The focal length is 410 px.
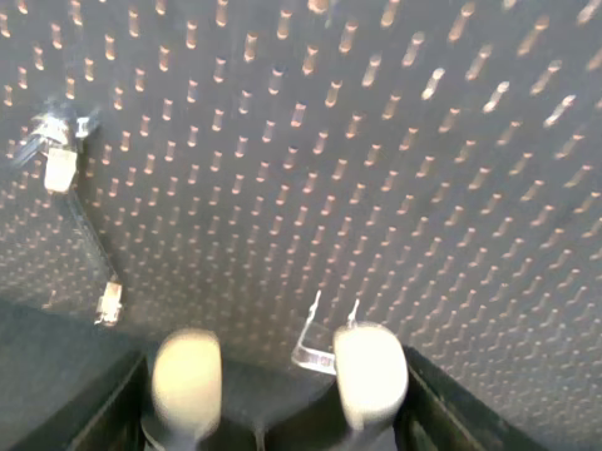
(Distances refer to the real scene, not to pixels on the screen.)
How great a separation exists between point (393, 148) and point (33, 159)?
205mm

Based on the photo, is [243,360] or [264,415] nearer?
[264,415]

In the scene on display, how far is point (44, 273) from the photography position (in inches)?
12.78

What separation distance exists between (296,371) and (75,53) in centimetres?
30.9

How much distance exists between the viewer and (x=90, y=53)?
0.174 m

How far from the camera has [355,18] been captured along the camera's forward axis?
152 millimetres

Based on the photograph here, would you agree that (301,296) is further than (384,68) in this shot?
Yes

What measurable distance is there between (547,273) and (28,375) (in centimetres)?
39.4

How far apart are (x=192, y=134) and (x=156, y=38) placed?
48mm

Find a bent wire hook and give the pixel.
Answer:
[315,358]

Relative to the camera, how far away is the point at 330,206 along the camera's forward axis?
222mm

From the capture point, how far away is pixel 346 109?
17.9 centimetres

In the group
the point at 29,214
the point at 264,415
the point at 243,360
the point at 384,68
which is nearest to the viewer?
the point at 384,68

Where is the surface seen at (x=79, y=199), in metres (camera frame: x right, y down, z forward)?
(-0.142, -0.017, 0.247)

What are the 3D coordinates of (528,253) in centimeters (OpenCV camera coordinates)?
(11.9, 1.5, 22.7)

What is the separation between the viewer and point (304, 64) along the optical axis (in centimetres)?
16.6

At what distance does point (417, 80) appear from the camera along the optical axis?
0.165 metres

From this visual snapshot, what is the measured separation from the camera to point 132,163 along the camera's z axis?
0.219 m
